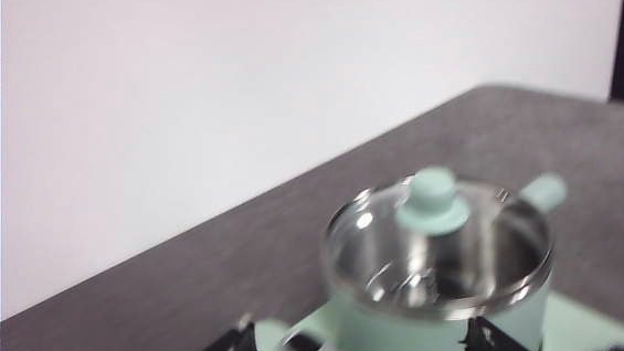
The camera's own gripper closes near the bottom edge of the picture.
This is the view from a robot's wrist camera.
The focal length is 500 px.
| left-right and up-down from the gripper's centerline to the steamer at (x=442, y=336) (cm; positive means right and up) | [4.6, -9.9] |
